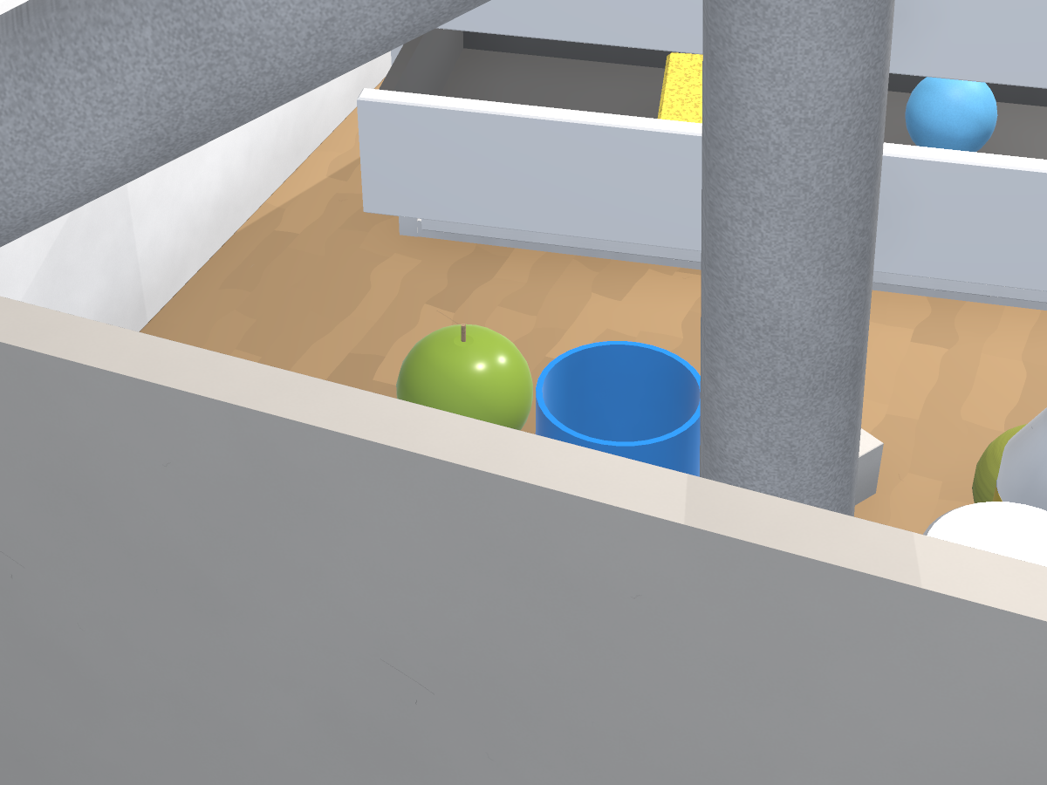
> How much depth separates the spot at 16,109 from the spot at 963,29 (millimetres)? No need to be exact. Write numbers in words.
Four hundred sixty-one millimetres
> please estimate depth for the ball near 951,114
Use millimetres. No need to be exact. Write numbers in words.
One thousand one millimetres
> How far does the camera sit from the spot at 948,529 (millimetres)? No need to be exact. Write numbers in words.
Seven hundred fifty-nine millimetres
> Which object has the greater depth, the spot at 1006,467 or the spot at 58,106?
The spot at 1006,467
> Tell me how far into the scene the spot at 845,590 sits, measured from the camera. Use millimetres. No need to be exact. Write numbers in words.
Four hundred eighty millimetres
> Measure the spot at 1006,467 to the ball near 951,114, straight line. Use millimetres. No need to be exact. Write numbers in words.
Two hundred sixty-six millimetres
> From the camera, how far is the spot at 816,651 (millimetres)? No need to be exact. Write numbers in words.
Four hundred ninety-seven millimetres
